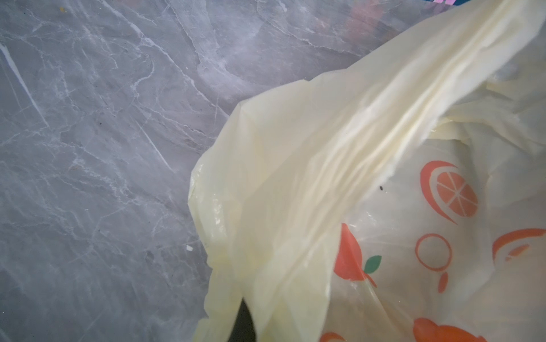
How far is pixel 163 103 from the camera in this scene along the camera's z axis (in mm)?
207

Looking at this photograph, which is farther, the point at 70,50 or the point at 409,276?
the point at 70,50

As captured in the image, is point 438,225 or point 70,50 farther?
point 70,50

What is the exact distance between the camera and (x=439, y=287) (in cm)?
15.8

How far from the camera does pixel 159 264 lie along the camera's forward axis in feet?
0.500

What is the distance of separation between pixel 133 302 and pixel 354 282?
17.2 cm

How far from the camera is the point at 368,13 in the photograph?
30.7 centimetres

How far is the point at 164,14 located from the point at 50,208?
253 millimetres

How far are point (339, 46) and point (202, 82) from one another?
0.197 metres

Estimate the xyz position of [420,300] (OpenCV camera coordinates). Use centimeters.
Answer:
(12.7, 9.9, 15.6)

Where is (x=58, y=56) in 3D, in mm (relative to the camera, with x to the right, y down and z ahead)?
(-235, -122, 217)

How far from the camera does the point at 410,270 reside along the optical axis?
16.5cm

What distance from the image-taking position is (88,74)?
21.2 cm

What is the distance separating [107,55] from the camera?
22.4 cm

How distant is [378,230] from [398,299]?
0.168 ft

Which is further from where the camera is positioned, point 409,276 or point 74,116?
point 74,116

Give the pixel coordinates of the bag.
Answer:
(295, 177)

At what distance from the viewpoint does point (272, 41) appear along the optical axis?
259mm

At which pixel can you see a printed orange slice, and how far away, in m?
[452, 192], 0.190 m
